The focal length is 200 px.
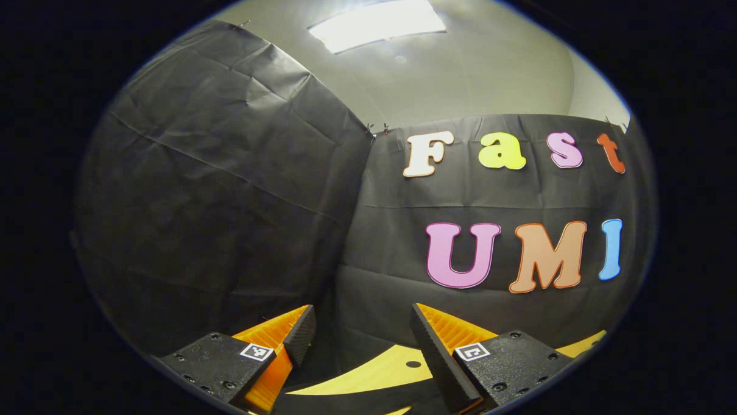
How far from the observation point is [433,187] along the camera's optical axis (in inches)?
34.91

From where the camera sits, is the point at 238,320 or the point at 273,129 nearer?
the point at 238,320

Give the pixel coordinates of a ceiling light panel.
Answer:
[377, 24]

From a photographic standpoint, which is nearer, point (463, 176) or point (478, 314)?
point (478, 314)

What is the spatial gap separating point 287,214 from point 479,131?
1058 mm

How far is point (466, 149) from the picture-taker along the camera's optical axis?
87.3 centimetres

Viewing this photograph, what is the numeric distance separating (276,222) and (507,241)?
85.3 cm

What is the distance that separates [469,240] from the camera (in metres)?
0.684

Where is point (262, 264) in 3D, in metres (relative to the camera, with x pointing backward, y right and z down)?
(-0.541, -0.349, 0.209)

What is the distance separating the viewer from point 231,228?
462 millimetres

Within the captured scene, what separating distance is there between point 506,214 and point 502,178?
0.641 feet

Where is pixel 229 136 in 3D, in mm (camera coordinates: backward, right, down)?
(-440, -423, -251)

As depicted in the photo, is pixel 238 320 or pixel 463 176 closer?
pixel 238 320

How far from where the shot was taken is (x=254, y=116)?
51.4 cm

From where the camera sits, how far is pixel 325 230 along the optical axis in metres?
0.850

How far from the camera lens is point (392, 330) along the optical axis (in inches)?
25.61

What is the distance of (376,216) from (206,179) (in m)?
0.790

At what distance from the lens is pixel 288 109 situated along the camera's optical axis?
2.139 feet
